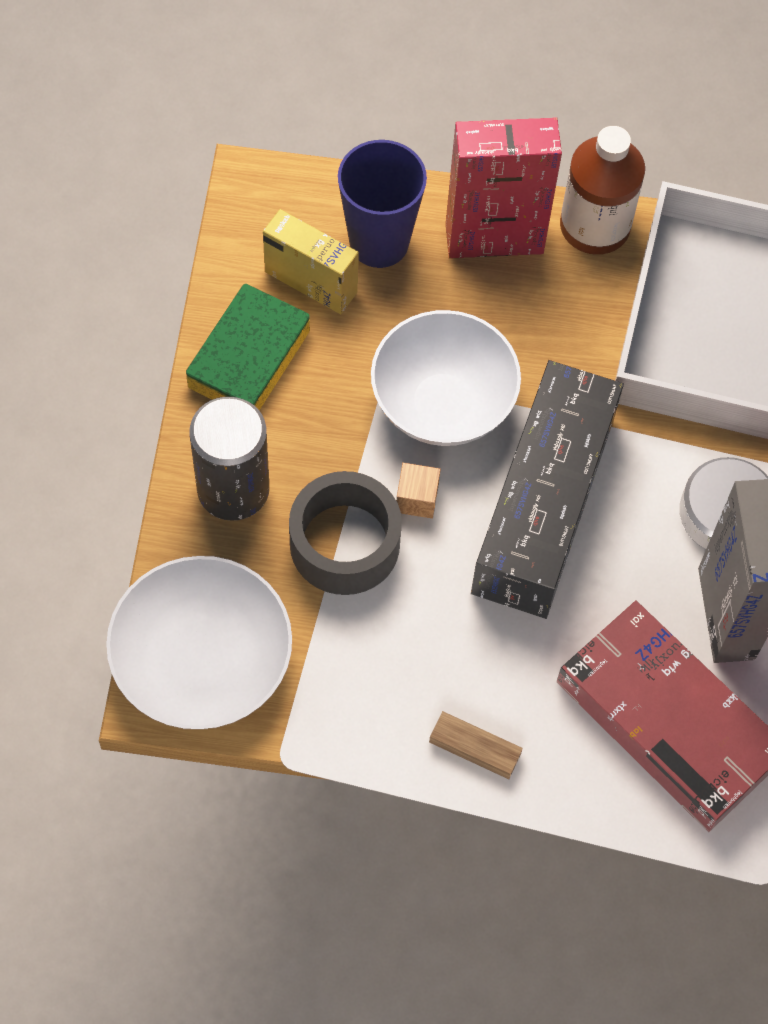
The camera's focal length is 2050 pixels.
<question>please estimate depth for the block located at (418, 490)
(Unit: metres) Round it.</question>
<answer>1.8 m</answer>
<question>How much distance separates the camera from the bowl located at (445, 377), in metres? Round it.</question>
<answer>1.9 m</answer>
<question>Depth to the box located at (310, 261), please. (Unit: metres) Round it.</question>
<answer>1.9 m</answer>
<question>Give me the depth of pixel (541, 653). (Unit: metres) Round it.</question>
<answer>1.8 m</answer>
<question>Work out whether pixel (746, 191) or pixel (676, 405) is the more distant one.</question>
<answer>pixel (746, 191)</answer>
